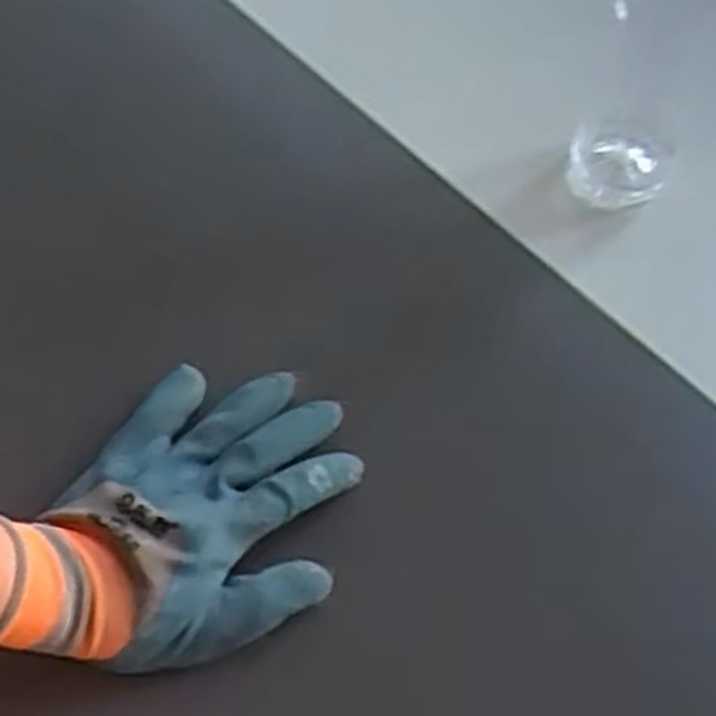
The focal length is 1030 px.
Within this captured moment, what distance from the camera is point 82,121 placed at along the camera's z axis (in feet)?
3.45

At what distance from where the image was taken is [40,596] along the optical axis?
0.46 meters

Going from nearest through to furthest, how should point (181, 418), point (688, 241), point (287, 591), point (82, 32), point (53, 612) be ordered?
point (53, 612) → point (287, 591) → point (181, 418) → point (688, 241) → point (82, 32)

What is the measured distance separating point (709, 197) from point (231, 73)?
396 millimetres

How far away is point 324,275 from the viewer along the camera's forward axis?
810 mm

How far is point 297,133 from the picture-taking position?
2.587ft

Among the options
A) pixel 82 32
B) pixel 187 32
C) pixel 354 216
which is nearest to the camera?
pixel 354 216

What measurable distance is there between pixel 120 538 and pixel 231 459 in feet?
0.22

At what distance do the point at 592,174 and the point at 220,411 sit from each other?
0.29 m

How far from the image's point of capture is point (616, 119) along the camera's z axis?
67.0cm

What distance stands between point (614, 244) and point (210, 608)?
356 millimetres

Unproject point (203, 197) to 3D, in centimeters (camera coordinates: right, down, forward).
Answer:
(-14.2, -14.7, 95.4)

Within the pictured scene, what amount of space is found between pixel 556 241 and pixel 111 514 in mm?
335

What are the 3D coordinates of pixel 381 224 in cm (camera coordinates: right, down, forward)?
(1.7, -9.8, 75.9)

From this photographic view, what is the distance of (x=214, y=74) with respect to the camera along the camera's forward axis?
0.86 m

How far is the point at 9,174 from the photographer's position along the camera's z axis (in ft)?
3.75

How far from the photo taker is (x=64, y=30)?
97.4 centimetres

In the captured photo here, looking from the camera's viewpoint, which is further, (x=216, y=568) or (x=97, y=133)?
(x=97, y=133)

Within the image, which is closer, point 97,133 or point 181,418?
point 181,418

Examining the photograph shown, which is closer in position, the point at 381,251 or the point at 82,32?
the point at 381,251

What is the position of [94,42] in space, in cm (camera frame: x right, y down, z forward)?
(-24.3, -29.3, 96.5)

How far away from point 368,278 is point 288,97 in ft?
0.49

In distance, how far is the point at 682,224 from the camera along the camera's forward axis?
672mm
